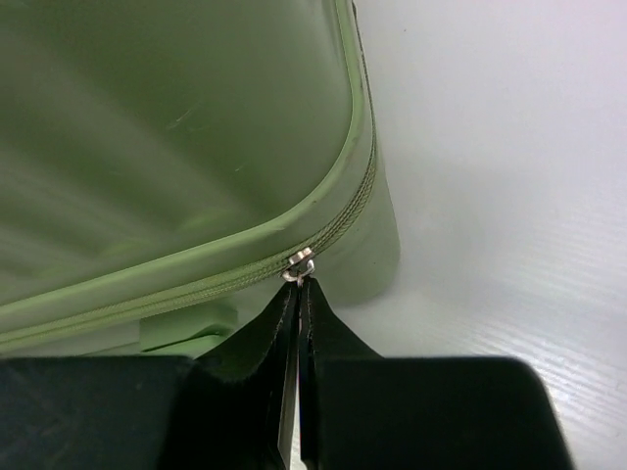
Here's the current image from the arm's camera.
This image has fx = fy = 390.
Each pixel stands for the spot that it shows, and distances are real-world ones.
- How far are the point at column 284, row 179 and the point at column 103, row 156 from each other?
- Straight line: 45 millimeters.
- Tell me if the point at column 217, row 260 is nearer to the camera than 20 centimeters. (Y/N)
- Y.
